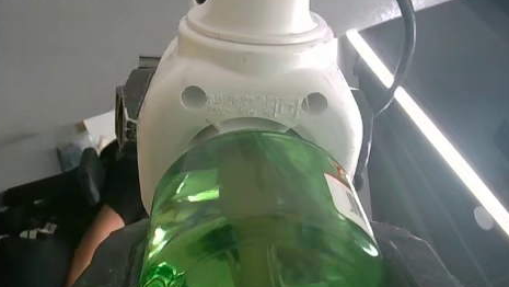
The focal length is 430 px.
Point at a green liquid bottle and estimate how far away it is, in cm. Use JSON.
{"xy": [262, 270], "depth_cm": 6.8}
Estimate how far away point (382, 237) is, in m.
0.077
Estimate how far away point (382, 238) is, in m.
0.077
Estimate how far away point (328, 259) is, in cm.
6.6
